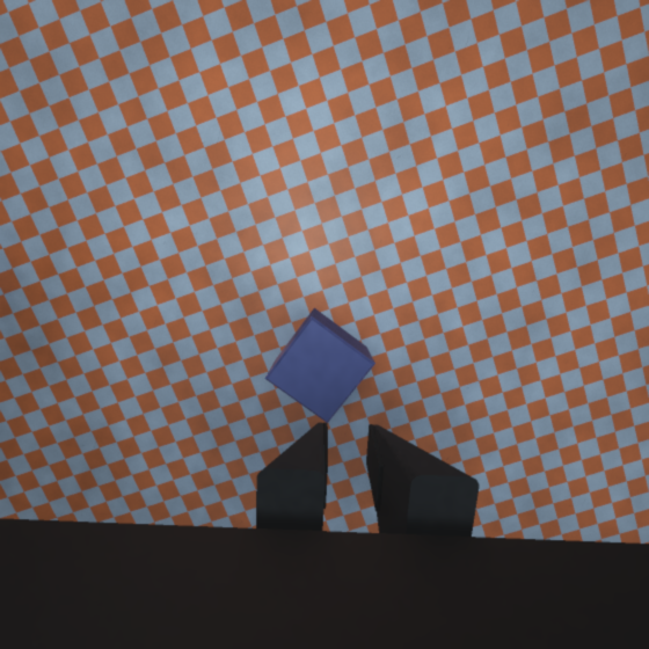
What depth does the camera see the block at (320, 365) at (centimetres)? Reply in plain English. The estimated depth of the block at (320, 365) from the camera is 21 cm.
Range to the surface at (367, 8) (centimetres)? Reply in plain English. From where the picture was taken, the surface at (367, 8) is about 22 cm away.
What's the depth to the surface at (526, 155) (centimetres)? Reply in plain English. The estimated depth of the surface at (526, 155) from the camera is 23 cm.
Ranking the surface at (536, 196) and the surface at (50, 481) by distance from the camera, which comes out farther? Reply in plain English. Between the surface at (50, 481) and the surface at (536, 196), the one that lies farther from the camera is the surface at (50, 481).
